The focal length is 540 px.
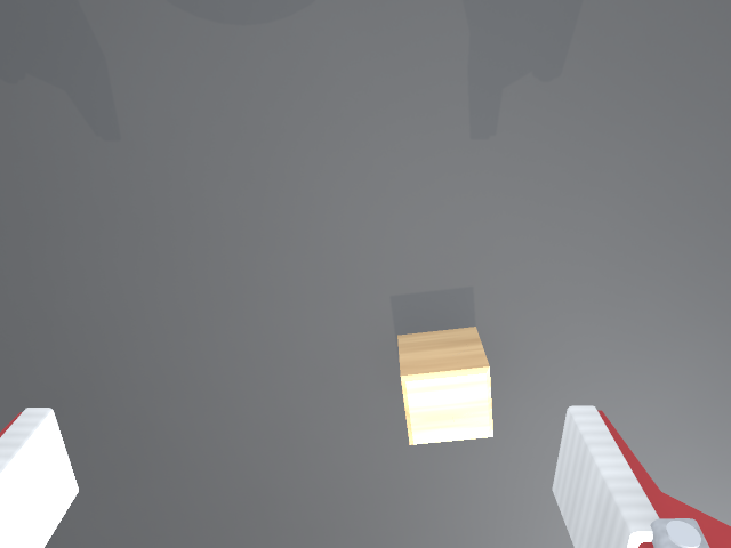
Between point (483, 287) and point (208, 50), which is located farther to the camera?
point (483, 287)

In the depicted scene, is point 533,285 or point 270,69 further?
point 533,285

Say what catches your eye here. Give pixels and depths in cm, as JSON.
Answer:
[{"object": "block", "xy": [446, 386], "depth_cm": 18.4}]

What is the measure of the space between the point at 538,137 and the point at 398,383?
0.107 metres

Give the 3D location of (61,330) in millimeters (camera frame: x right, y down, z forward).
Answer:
(-119, 22, 212)

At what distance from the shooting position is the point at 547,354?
0.213m

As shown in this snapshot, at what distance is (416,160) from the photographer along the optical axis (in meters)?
0.183

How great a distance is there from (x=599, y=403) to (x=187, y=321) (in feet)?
0.552

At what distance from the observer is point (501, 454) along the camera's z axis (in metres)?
0.234

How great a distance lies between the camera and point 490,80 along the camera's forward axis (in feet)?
0.565

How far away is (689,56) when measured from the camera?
168mm

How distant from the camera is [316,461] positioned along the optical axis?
0.237 metres

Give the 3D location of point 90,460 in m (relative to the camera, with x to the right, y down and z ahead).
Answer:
(-0.121, 0.082, 0.239)

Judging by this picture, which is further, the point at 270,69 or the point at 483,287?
the point at 483,287

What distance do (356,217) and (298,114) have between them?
0.131 ft

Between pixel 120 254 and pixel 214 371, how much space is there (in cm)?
5.8

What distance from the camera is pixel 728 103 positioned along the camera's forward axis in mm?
174

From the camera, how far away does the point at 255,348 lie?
8.44 inches
